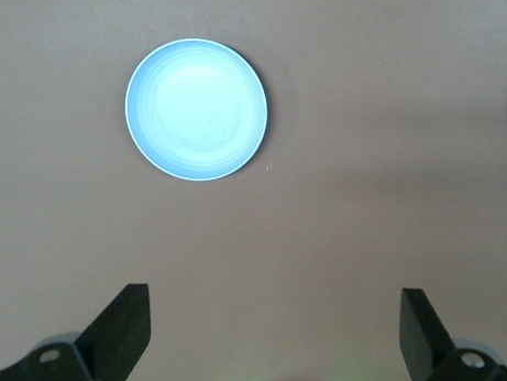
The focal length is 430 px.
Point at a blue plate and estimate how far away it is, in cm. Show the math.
Position in the image: (195, 97)
Edges: (125, 109), (266, 109)
Apparent span = 266 - 125 = 141 px
Actual span ≈ 19.7 cm
Depth = focal length · actual span / apparent span = 430 · 19.7 / 141 = 60.1 cm
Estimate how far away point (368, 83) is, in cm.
61.0
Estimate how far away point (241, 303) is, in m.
0.684
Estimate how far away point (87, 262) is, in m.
0.670
